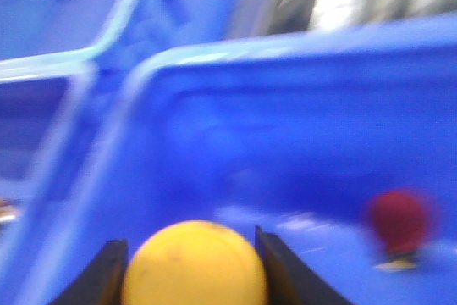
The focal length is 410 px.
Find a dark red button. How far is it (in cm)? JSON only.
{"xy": [397, 219], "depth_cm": 28.1}
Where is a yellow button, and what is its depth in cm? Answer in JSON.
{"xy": [194, 292], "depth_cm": 9.2}
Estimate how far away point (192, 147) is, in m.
0.32
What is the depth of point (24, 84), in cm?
34.0
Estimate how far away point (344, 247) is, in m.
0.30
